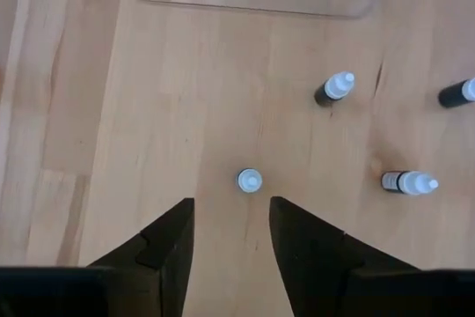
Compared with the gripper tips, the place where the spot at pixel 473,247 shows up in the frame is lower.
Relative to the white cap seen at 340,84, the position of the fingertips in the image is lower.
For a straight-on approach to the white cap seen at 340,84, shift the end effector 8.9 cm right and 3.7 cm up.
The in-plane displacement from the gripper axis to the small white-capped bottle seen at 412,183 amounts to 14.5 cm right and 3.4 cm down.
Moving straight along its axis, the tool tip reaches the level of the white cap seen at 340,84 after 12.6 cm.
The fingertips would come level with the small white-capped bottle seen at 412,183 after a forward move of 10.1 cm.
